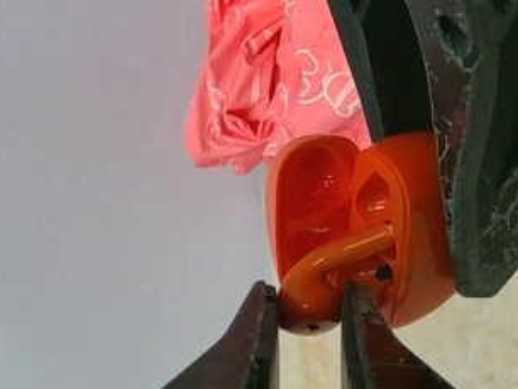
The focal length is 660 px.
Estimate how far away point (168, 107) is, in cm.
69.7
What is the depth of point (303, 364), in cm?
67.1
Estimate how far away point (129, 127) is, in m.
0.679
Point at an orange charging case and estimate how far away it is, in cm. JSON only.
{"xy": [354, 215], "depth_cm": 15.1}
